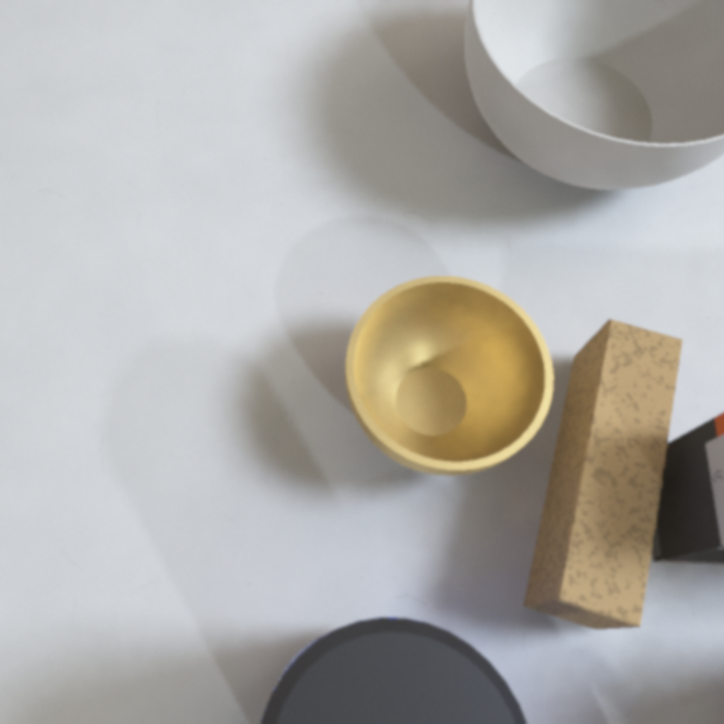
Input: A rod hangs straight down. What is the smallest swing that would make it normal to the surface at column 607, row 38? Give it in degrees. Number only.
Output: 40
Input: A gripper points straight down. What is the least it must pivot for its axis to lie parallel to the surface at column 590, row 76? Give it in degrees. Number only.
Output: 90
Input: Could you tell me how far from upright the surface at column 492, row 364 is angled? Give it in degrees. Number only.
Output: 39
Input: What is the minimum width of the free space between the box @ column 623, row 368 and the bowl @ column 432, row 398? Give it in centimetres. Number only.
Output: 1.7
